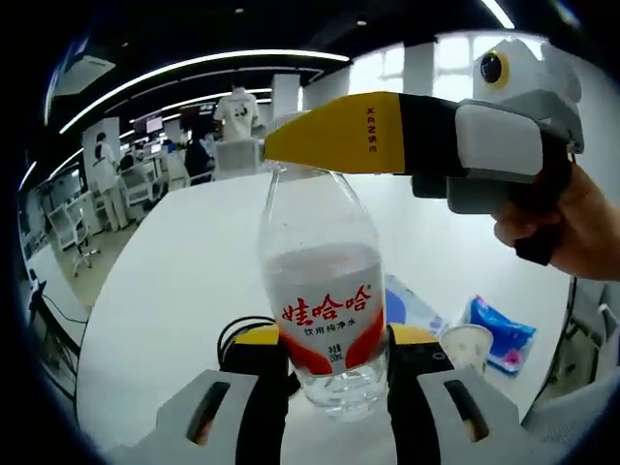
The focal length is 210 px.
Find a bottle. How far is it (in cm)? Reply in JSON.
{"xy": [317, 241], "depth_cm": 7.5}
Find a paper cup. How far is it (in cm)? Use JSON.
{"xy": [466, 343], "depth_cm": 16.3}
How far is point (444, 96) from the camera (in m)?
1.909
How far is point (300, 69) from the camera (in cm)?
382.8
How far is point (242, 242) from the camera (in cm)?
42.1
